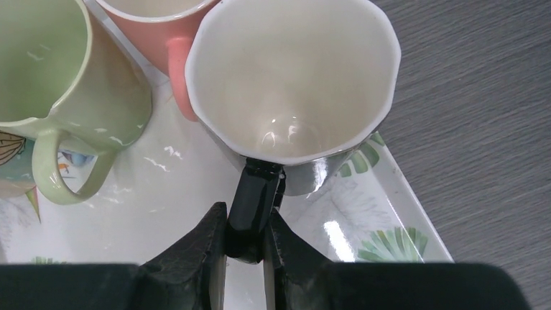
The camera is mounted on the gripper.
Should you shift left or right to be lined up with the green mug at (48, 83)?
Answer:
left
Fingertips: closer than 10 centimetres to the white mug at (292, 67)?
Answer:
yep
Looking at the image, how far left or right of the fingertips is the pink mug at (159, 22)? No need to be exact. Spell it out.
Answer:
four centimetres left
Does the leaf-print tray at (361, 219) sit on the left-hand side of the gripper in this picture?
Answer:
nope
